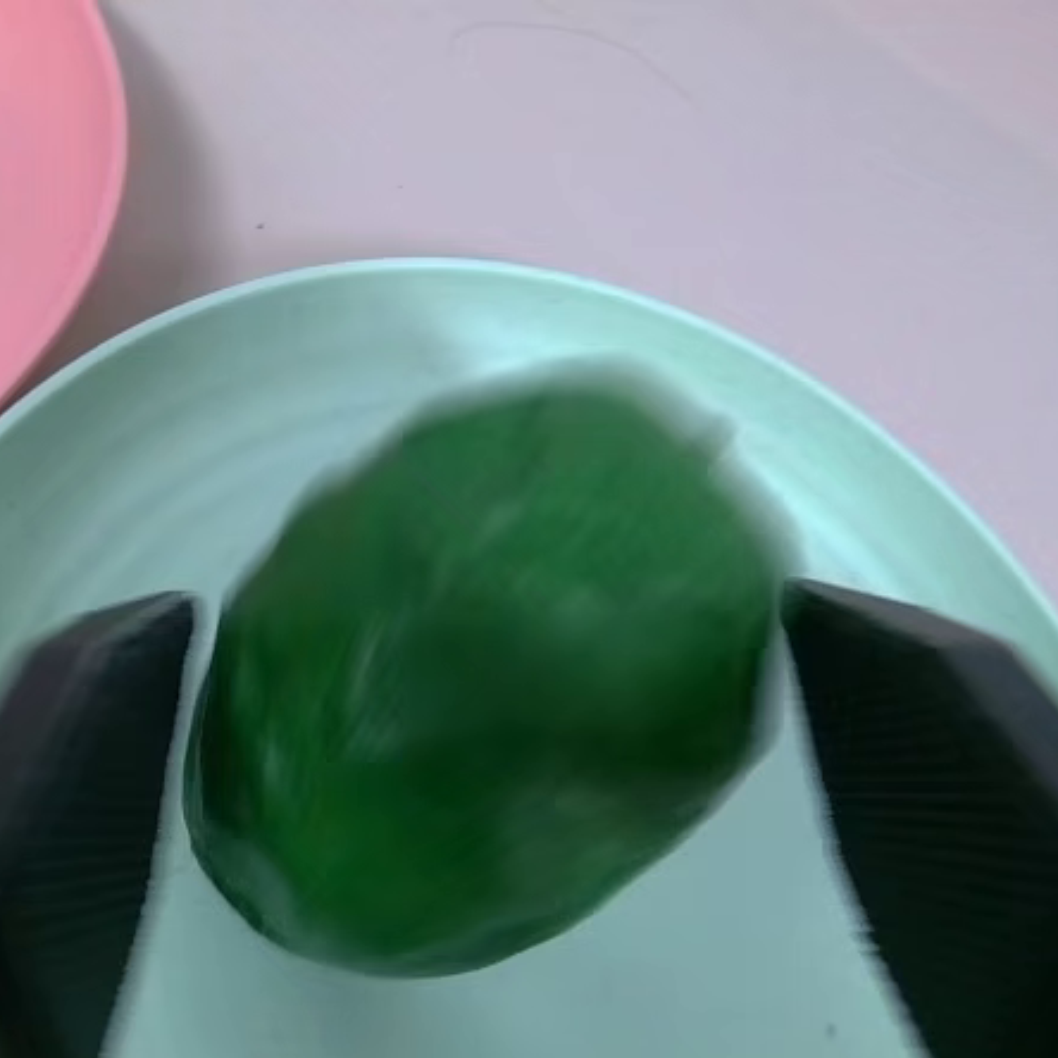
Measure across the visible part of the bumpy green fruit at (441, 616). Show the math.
Real span ≈ 5.0 cm
Opposite edges: (336, 475), (634, 877)
Span in pixels = sqrt((634 - 336)^2 + (877 - 475)^2) = 500 px
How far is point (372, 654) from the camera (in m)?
0.081
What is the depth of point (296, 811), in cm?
8.3
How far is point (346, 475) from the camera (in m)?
0.096
